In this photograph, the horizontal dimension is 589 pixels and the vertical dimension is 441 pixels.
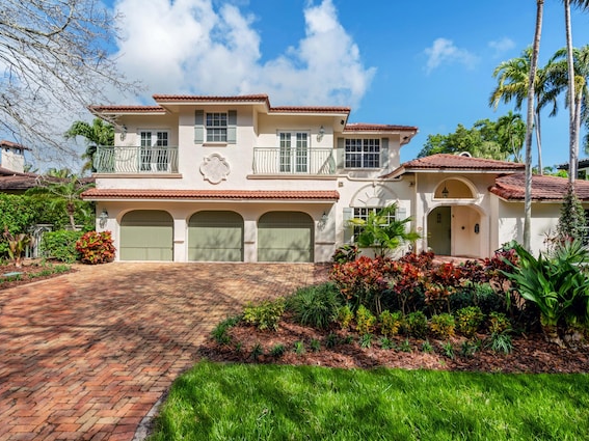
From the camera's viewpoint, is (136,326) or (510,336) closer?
(510,336)

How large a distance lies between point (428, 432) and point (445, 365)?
5.45ft

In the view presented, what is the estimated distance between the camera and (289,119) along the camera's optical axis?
1618 centimetres

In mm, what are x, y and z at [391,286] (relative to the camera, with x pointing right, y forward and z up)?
(2043, 6408, -1396)

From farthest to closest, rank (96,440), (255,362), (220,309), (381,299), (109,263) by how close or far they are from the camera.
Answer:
(109,263) → (220,309) → (381,299) → (255,362) → (96,440)

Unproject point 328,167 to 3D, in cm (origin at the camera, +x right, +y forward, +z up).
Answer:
(175, 1548, 268)

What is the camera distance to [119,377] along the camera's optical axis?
430cm

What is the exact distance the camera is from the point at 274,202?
47.7ft

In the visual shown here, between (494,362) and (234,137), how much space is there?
13.9m

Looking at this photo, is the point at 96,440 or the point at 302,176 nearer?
the point at 96,440

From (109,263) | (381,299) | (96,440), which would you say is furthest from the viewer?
(109,263)

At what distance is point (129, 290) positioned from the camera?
956 cm

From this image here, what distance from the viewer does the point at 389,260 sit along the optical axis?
6.14 meters

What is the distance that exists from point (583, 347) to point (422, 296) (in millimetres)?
2437

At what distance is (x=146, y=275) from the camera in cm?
1194

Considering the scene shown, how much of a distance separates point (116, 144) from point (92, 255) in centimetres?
630

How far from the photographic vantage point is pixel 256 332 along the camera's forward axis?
18.5ft

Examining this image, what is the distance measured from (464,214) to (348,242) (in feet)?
22.4

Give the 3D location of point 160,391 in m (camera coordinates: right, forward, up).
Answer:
(-1.65, 3.91, -2.12)

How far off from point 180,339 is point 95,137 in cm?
2183

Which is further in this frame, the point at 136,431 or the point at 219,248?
the point at 219,248

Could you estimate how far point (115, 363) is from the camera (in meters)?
4.71

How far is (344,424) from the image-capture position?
306 centimetres
